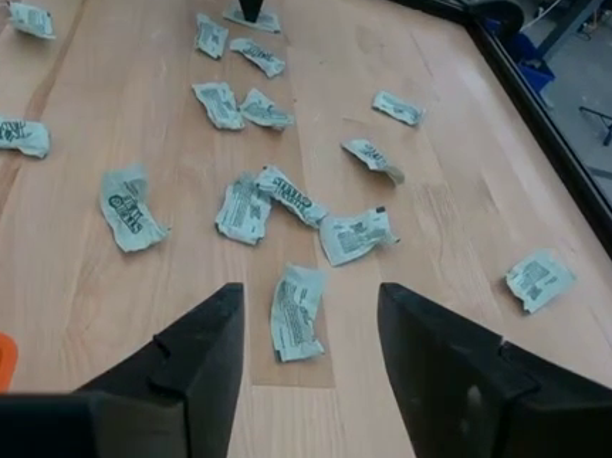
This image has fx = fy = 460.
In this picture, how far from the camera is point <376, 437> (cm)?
24.4 centimetres.
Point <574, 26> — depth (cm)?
Looks like 280.8 centimetres.
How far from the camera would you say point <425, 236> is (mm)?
361 millimetres.
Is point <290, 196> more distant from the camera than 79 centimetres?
nope
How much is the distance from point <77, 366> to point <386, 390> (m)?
About 0.164 metres.
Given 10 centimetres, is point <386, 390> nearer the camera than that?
nope
